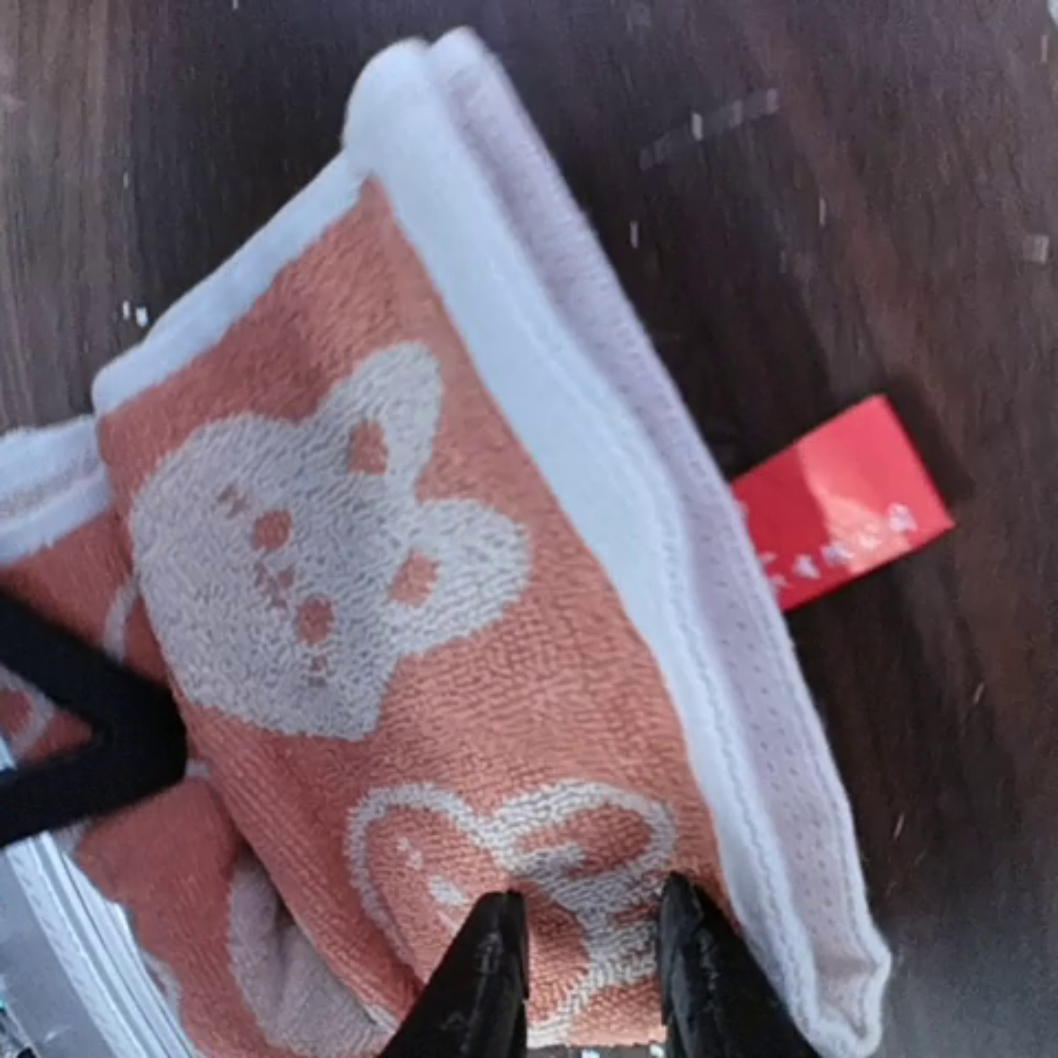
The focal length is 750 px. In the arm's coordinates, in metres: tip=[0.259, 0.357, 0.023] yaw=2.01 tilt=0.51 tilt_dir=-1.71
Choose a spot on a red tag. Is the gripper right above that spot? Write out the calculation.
Red tag: at (845, 501)
Where the gripper would land: (596, 924)
Error right in the picture ~ 0.029 m
Error up in the picture ~ 0.058 m
Picture right, in the arm's axes = (cos(yaw), sin(yaw)) = (cos(2.01), sin(2.01)) = (-0.425, 0.905)
Picture up, in the arm's axes = (-sin(yaw), cos(yaw)) = (-0.905, -0.425)
Move = error right * picture right + error up * picture up = 0.029 * (-0.425, 0.905) + 0.058 * (-0.905, -0.425) = (-0.065, 0.002) m
Target = tip + move = (0.259, 0.357) + (-0.065, 0.002) = (0.194, 0.359) m
Distance to move = sqrt((-0.065)**2 + 0.002**2) = 0.065 m
Lined up (within 0.02 m)? 0.065 >= 0.02, so no
